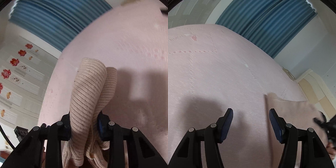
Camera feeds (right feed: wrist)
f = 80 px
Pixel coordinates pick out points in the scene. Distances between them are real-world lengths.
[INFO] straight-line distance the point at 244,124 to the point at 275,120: 0.142 metres
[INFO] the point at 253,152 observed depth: 0.150 metres
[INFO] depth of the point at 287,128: 0.068 metres
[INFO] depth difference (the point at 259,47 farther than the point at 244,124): 1.877 metres
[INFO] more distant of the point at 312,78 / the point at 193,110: the point at 312,78
